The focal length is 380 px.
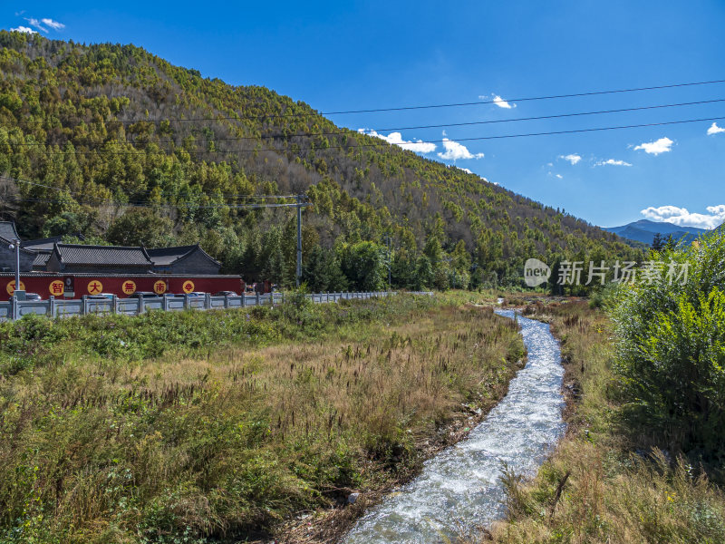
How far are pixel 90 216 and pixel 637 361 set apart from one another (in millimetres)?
81694

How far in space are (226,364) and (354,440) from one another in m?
7.76

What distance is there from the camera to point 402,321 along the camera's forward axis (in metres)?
30.9

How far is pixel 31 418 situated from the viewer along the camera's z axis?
5.24m

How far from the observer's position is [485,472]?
25.6ft

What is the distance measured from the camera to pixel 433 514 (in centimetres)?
631

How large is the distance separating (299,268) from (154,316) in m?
15.2

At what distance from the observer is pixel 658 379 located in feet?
25.7

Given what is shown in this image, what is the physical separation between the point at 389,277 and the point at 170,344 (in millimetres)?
50245

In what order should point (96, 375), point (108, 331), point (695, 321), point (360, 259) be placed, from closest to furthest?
point (695, 321) → point (96, 375) → point (108, 331) → point (360, 259)

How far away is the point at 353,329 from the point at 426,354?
999cm

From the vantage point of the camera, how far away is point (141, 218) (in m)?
61.5

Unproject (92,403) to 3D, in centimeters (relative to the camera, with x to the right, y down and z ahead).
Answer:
(-503, 244, 702)

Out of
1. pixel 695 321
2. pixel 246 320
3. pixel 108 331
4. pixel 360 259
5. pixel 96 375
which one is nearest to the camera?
pixel 695 321

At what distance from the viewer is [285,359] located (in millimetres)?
15328

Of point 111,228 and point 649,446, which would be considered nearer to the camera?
point 649,446

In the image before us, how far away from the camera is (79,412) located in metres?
6.04

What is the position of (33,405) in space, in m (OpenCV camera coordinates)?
(-5.25, 2.14, 6.01)

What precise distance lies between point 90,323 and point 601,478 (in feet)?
60.9

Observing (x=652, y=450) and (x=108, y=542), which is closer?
(x=108, y=542)

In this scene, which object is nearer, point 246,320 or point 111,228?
point 246,320

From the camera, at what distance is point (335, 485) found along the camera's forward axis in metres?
6.80

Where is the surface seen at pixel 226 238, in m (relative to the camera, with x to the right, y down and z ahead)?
(-25.09, -6.25, 69.19)
